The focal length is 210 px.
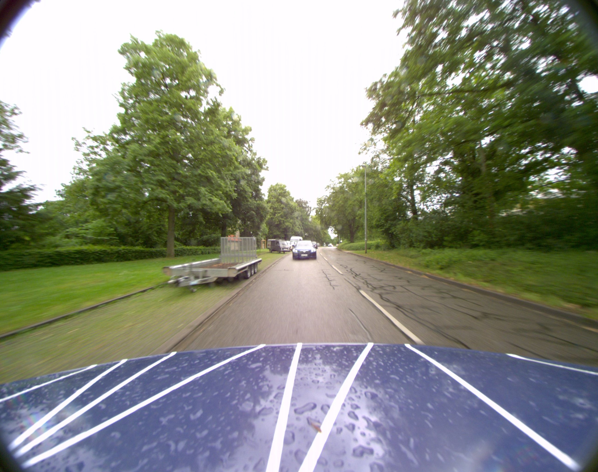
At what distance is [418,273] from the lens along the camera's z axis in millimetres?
9537

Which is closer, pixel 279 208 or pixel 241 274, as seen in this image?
pixel 241 274

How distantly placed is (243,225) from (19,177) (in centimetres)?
1634

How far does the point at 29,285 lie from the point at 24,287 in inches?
11.6

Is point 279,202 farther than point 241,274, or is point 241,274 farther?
point 279,202

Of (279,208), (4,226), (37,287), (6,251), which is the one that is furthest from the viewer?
(279,208)

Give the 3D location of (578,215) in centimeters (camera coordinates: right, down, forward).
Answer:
(948, -79, 714)

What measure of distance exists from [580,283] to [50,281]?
1540 centimetres

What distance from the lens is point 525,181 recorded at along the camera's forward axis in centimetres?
1458

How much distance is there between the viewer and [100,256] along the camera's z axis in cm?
1643

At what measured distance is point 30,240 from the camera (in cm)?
1418

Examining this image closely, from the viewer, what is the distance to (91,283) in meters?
6.92

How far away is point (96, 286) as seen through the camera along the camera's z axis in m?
6.46

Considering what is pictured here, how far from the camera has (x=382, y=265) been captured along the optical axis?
13220mm

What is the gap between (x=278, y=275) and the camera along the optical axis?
380 inches

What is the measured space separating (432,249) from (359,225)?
2292 cm

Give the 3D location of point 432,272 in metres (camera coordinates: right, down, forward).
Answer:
(5.64, 1.47, 8.95)

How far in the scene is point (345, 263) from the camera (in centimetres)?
1387

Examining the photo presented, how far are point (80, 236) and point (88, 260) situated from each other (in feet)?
8.95

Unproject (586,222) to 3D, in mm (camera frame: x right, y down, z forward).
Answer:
(9977, -562, 7318)

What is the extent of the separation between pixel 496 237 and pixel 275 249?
1920cm

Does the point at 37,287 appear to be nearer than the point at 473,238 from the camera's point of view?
Yes

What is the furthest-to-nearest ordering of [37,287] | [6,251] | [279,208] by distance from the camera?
1. [279,208]
2. [6,251]
3. [37,287]
